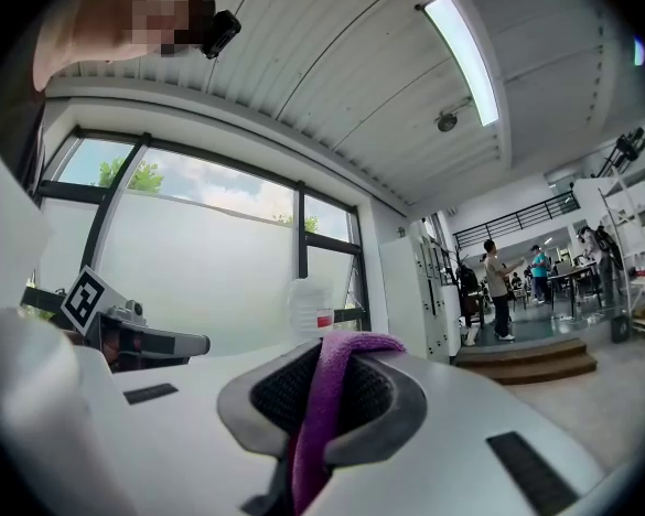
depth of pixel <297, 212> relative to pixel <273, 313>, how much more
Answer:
0.4 metres
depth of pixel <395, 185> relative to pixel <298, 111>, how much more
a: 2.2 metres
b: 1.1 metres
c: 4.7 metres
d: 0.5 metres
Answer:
b
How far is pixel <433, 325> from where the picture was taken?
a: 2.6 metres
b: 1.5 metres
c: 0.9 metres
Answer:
b
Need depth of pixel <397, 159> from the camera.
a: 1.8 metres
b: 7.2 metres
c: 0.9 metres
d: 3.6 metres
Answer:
a
